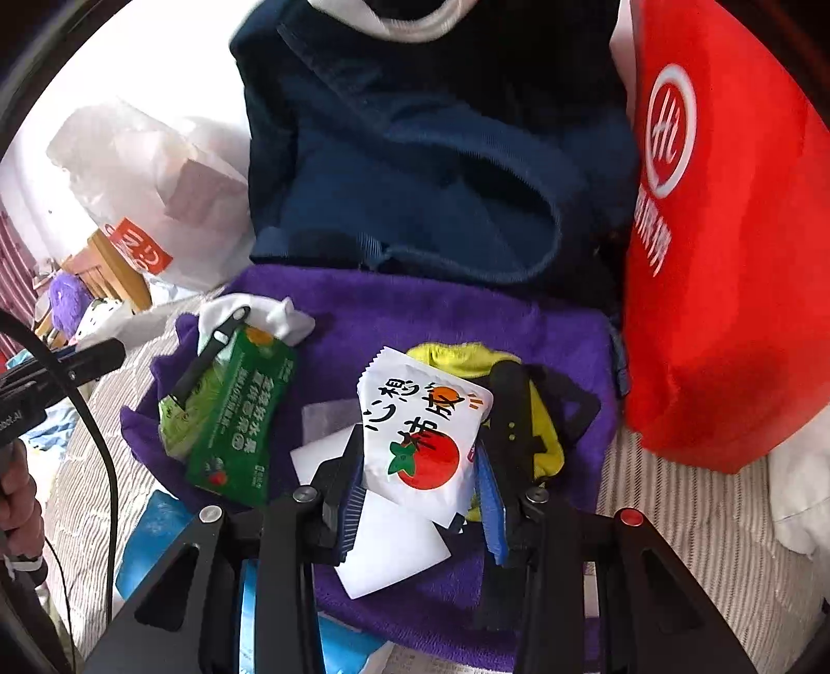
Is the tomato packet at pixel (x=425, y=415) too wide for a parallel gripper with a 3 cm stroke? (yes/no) yes
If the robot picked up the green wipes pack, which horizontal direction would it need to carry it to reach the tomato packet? right
